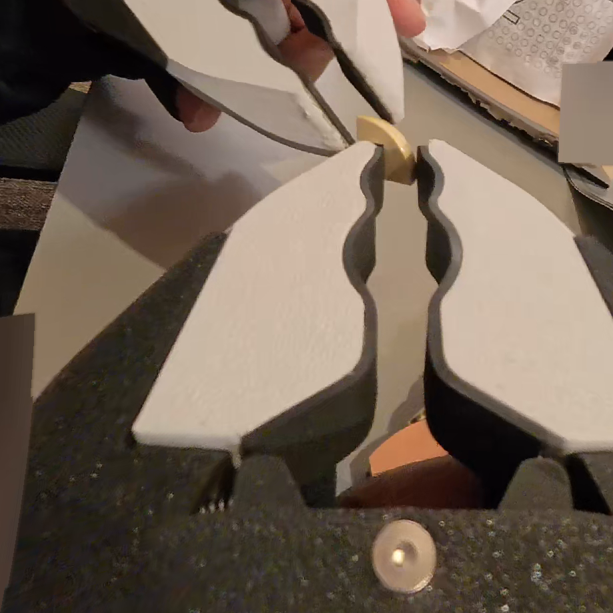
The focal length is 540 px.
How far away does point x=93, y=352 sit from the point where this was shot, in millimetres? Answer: About 82 mm from the camera.
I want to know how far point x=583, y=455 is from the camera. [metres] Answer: I'd estimate 0.063 m.
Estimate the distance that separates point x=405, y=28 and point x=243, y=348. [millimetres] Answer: It's about 146 mm.
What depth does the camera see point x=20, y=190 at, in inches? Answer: Roughly 47.9 in from the viewpoint.
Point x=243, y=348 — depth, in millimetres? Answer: That's 80 mm.
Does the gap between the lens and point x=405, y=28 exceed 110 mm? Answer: Yes
